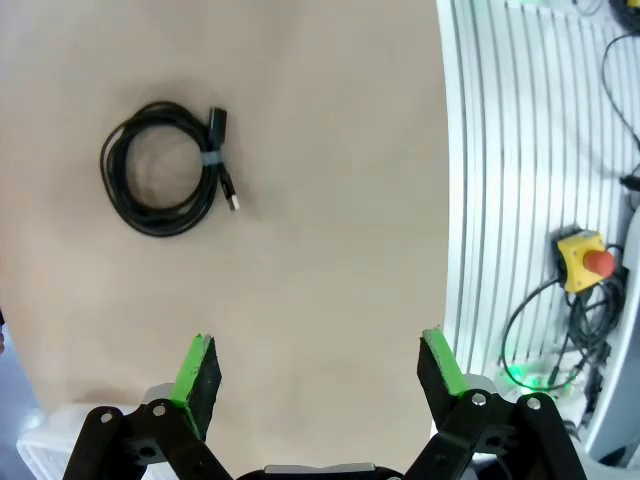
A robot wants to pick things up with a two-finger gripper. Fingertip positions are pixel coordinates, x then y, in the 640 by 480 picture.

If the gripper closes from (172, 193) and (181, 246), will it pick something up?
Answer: Yes

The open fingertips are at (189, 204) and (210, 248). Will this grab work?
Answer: No

